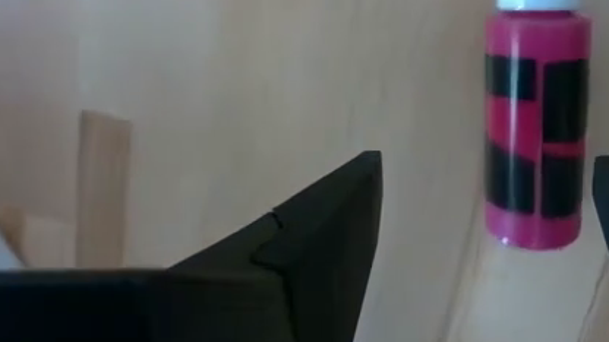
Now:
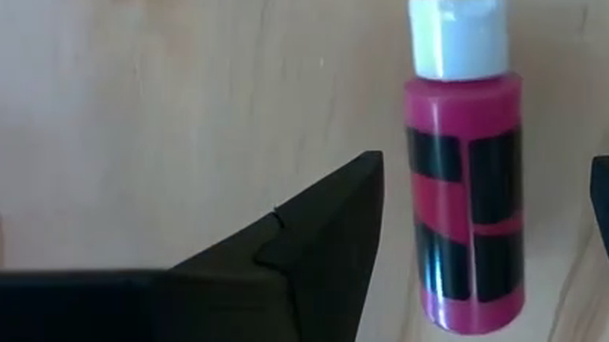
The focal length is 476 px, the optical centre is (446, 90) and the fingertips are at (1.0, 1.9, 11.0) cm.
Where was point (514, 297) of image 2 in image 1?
[572, 221]
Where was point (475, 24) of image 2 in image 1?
out of view
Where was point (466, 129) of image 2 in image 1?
[542, 52]
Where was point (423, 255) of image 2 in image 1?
[489, 169]
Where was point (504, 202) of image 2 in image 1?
[569, 127]
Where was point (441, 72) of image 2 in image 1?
[522, 3]
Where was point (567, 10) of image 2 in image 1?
out of view
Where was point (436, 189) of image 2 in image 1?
[509, 108]
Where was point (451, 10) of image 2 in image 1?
out of view
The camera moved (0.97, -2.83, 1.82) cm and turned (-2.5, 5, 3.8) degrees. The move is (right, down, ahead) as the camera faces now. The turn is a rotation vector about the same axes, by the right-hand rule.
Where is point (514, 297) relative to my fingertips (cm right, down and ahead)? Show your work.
In image 1: (572, 221)
Lens distortion: small
Corrected for the turn = (572, 221) rotated by (2.5, -5, -3.8) degrees = (535, 190)
Shift in y = 190 − 297 = -107 px
Pixels from centre = 190 − 90 = 100 px
Depth = (focal length × move down − pixels from centre × move ahead) ÷ shift = (476 × (-2.83) − 100 × 1.82) ÷ (-107) = (-1347.08 − 182) ÷ (-107) = -1529.08 ÷ (-107) = 14.3 cm
Right of the camera = (x − centre x) × depth ÷ focal length = (514 − 446) × 14.3 ÷ 476 = 2.0 cm
Down from the camera = (y − centre y) × depth ÷ focal length = (297 − 90) × 14.3 ÷ 476 = 6.2 cm
From the fingertips = (right, down, depth) − fingertips = (2.0, 6.2, 14.3) − (1.0, 1.9, 11.0) = (1.0, 4.3, 3.3) cm
Would closing now pinch that exact spot? no
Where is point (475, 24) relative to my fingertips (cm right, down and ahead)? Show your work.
In image 1: out of view, so can't triangulate
Depth ≈ 12.0 cm
Right of the camera = (x − centre x) × depth ÷ focal length = (475 − 446) × 12.0 ÷ 476 = 0.7 cm
Down from the camera = (y − centre y) × depth ÷ focal length = (24 − 90) × 12.0 ÷ 476 = -1.7 cm
From the fingertips = (right, down, depth) − fingertips = (0.7, -1.7, 12.0) − (1.0, 1.9, 11.0) = (-0.3, -3.6, 1.0) cm
Would closing now pinch that exact spot? no
